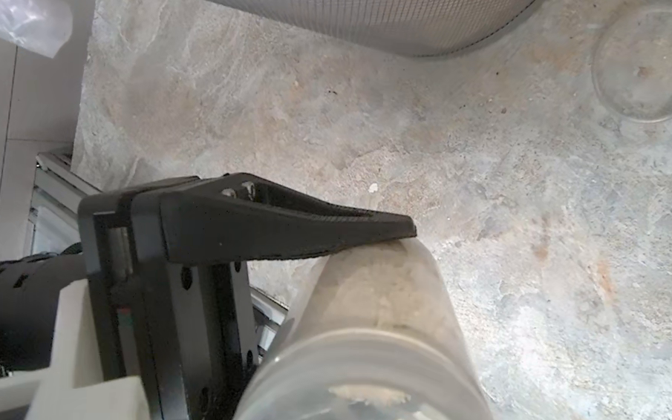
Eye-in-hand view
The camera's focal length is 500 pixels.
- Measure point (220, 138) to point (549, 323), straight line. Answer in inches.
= 13.5
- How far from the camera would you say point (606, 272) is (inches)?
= 12.5
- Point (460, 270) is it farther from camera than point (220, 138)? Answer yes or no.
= no
